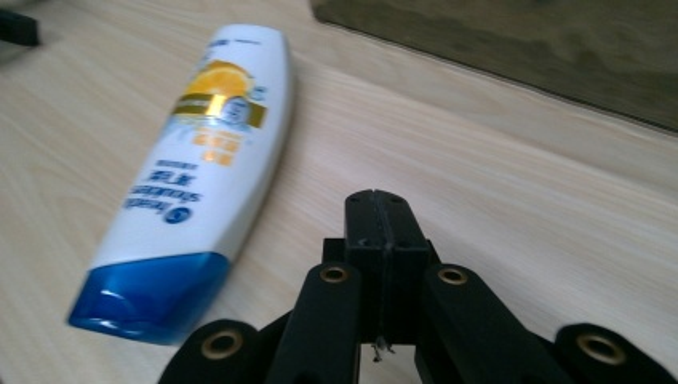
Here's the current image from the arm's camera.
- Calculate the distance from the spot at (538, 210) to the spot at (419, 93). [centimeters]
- ~8.7 centimeters.
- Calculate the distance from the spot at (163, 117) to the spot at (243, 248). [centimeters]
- ~11.5 centimeters.
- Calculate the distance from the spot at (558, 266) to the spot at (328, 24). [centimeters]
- ~19.9 centimeters.
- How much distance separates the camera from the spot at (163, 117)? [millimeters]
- ~222 millimeters.
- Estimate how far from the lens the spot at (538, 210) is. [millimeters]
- ~149 millimeters.
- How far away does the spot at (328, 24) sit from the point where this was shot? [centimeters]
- ~23.8 centimeters.
